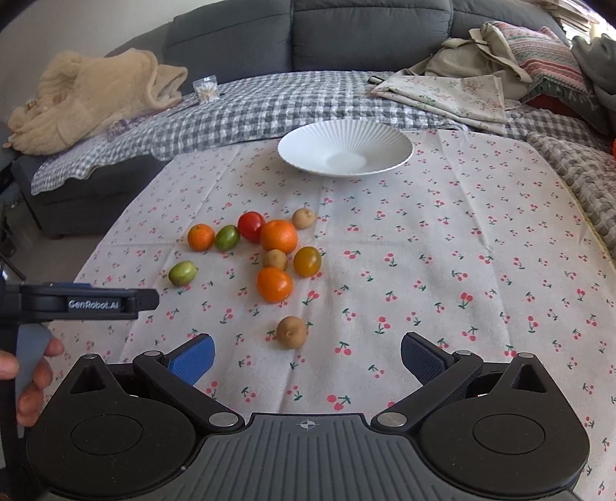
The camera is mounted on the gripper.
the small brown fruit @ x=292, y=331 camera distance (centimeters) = 24
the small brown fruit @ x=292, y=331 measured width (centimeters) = 3
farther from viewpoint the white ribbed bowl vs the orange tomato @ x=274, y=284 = white ribbed bowl
